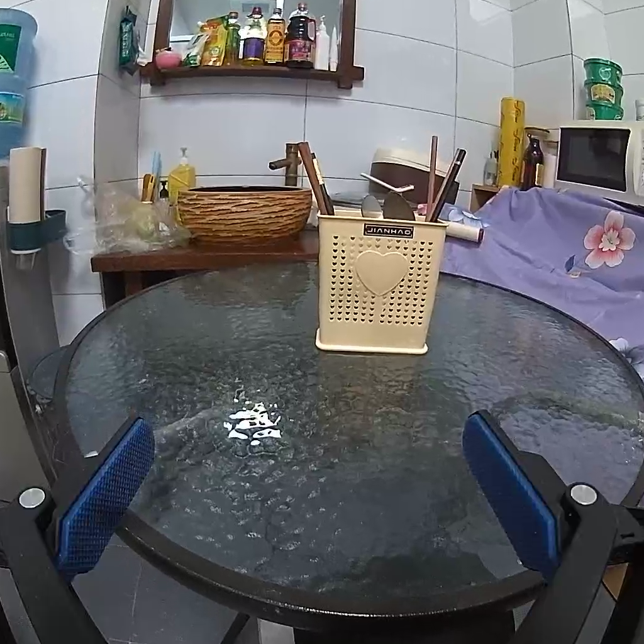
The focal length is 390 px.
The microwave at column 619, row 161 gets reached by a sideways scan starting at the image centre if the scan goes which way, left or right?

right

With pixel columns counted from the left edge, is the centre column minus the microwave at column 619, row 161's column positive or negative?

negative

